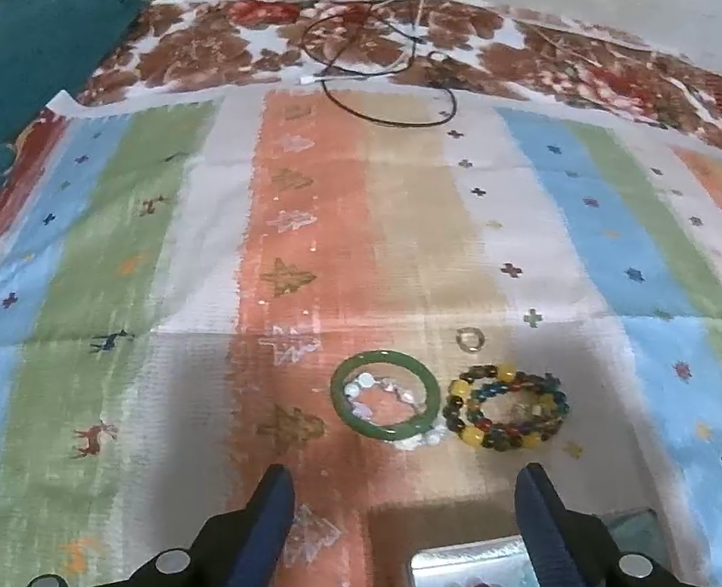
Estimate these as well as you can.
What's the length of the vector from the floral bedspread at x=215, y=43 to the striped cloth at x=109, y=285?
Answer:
53.7 cm
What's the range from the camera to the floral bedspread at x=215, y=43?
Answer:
68.9 cm
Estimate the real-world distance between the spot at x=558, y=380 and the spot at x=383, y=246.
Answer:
18.5 cm
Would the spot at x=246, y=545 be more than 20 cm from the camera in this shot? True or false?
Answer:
false
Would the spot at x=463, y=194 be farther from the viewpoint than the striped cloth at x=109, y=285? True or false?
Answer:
true
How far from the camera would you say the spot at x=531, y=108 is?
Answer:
64.6 cm
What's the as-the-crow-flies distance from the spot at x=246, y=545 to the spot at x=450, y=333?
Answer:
28.3 cm
